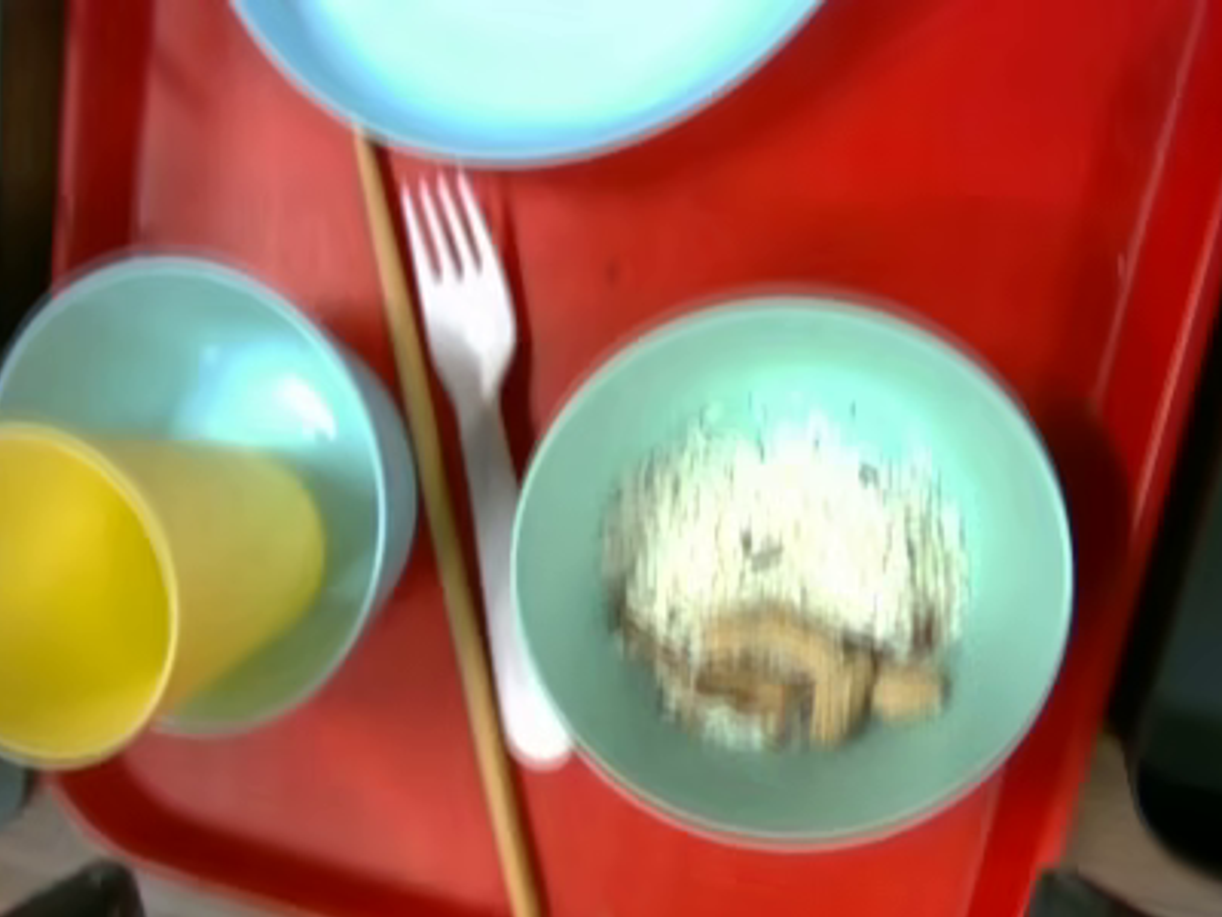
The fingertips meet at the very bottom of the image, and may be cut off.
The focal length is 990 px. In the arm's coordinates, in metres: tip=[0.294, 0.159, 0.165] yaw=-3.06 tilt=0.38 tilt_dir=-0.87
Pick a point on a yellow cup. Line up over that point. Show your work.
Yellow cup: at (105, 560)
Where the gripper would land: (727, 617)
Gap right in the picture ≈ -0.155 m
Gap up in the picture ≈ 0.012 m
Picture right, in the arm's axes = (cos(yaw), sin(yaw)) = (cos(-3.06), sin(-3.06)) = (-0.997, -0.082)
Picture up, in the arm's axes = (-sin(yaw), cos(yaw)) = (0.082, -0.997)
Move = gap right × picture right + gap up × picture up = -0.155 × (-0.997, -0.082) + 0.012 × (0.082, -0.997) = (0.156, 0.001) m
Goal = tip + move = (0.294, 0.159) + (0.156, 0.001) = (0.450, 0.160) m
Length of the move = √(0.156² + 0.001²) = 0.156 m
Lined up before moving (within 0.02 m)? 0.156 ≥ 0.02, so no
